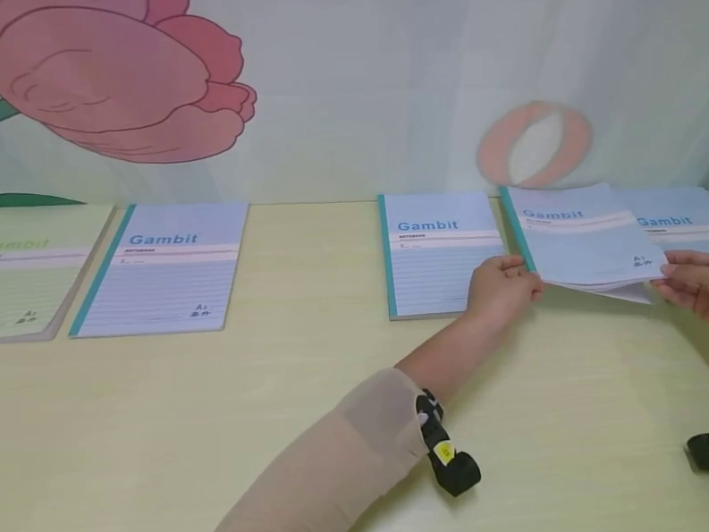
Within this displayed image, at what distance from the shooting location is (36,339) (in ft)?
1.64

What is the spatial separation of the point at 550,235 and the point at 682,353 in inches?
7.48

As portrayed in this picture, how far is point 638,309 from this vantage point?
47.1 centimetres

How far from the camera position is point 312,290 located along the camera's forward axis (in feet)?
1.71

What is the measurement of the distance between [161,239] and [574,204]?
20.05 inches

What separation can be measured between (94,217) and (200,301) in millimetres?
211

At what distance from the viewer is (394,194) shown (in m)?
0.61

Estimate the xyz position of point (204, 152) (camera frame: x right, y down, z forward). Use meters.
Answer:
(-0.167, -0.144, 0.552)

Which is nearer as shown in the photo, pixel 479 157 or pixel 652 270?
pixel 652 270

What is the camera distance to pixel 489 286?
38.7 cm

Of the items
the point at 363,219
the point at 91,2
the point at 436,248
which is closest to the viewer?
the point at 91,2

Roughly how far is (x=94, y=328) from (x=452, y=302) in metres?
0.36

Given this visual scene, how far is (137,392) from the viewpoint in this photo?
46.2 centimetres

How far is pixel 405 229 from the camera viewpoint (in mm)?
558

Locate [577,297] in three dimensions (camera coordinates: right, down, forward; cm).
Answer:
(25.0, 4.0, 49.0)

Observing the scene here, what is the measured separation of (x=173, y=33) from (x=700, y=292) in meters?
0.56

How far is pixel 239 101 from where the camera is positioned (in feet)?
1.63

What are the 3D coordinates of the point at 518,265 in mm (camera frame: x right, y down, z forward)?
(168, -1, 457)

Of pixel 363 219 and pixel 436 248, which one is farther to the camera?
pixel 363 219

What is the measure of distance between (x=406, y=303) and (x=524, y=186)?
10.09 inches

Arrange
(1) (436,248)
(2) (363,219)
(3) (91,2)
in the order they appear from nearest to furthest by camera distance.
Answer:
(3) (91,2) → (1) (436,248) → (2) (363,219)

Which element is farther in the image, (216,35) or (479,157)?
(479,157)

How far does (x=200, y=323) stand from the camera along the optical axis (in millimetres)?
501
